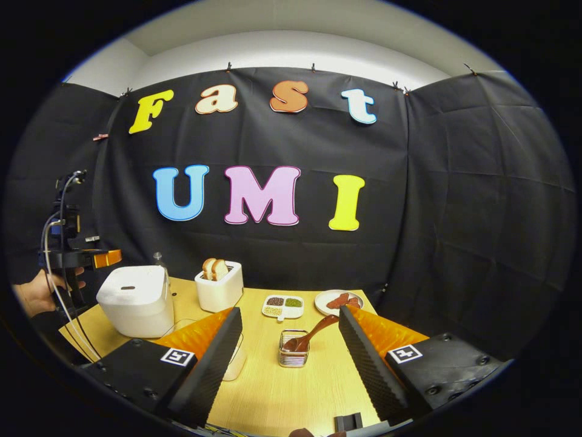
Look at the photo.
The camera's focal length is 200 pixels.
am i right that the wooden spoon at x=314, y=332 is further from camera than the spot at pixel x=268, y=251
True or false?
False
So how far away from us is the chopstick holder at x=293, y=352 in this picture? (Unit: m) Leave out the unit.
0.367
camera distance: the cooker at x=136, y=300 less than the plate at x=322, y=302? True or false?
True
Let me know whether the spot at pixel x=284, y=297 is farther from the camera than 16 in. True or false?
True
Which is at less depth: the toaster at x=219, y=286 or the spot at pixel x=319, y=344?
spot at pixel x=319, y=344
